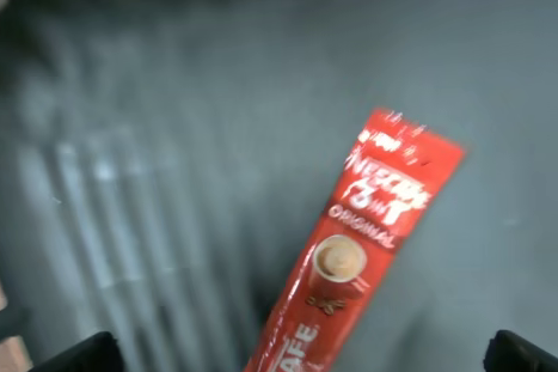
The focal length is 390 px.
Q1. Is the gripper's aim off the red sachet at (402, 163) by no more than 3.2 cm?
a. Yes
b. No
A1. b. No

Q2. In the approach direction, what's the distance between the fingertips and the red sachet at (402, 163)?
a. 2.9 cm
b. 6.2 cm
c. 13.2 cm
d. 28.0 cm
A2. b. 6.2 cm

